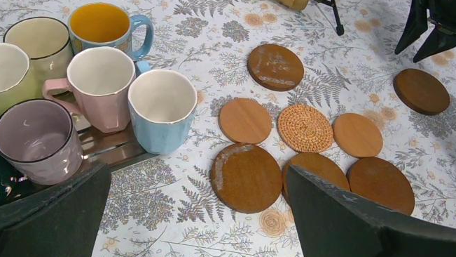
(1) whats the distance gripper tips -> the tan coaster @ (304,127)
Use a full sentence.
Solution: The tan coaster @ (304,127) lies roughly 16.1 in from the fingertips.
